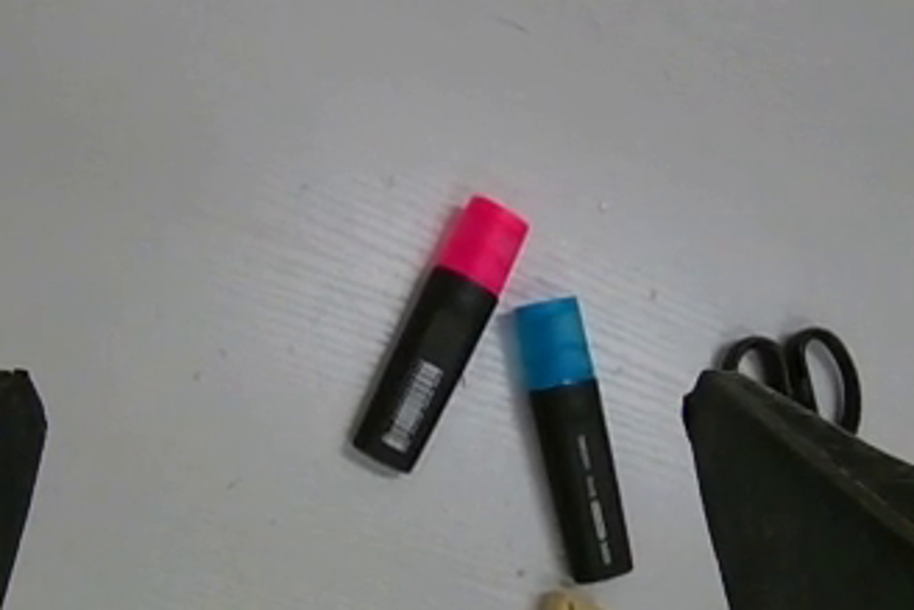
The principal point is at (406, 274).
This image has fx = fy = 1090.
[request] How many inches is the black-handled scissors from the camera along each axis? The axes are x forward, y left, z up; give signed x, y, z.
[reply] (17.4, -5.9, -1.4)
